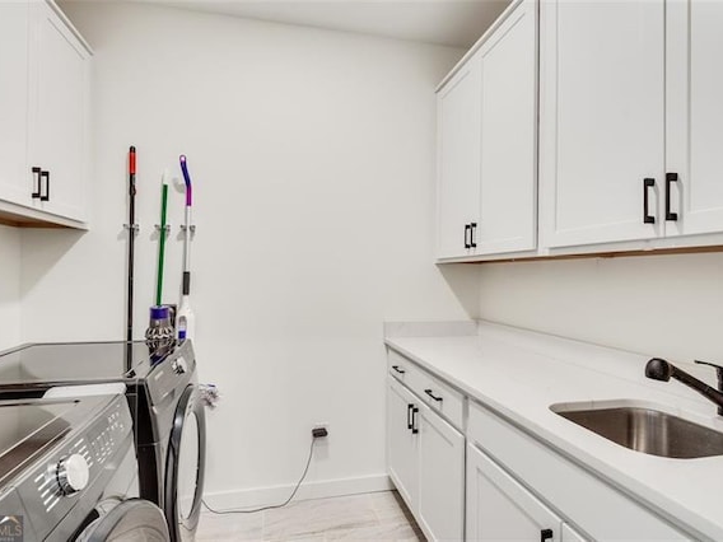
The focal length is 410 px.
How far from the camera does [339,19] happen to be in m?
2.16

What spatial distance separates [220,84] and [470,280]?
1.78 metres

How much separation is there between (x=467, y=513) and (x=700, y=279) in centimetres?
105

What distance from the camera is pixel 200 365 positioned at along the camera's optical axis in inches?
81.9

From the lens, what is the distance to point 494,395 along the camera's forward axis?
1.25 meters

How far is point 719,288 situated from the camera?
1.22 m

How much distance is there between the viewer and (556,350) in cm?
181

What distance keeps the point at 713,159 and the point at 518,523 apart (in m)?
1.01

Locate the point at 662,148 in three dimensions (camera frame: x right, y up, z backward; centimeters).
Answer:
(75, 31, -104)

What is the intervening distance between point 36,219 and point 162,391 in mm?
1007

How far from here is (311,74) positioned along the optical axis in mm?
2238

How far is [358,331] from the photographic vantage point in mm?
2313

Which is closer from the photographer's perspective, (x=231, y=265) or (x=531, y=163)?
(x=531, y=163)

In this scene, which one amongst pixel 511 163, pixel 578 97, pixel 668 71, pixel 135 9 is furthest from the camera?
pixel 135 9

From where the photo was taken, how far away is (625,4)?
1.14m

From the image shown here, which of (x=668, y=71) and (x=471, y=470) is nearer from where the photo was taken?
(x=668, y=71)

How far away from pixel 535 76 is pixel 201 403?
5.69 ft

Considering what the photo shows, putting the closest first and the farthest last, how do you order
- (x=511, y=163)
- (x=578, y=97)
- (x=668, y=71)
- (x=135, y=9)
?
1. (x=668, y=71)
2. (x=578, y=97)
3. (x=511, y=163)
4. (x=135, y=9)

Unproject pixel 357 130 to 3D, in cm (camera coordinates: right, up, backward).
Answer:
(-3, 79, -230)

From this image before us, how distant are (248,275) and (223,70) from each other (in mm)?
1084

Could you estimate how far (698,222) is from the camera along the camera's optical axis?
3.16 feet

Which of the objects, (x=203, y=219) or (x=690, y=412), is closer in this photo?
(x=690, y=412)

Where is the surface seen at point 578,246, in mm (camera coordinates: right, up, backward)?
(694, 79, -1326)
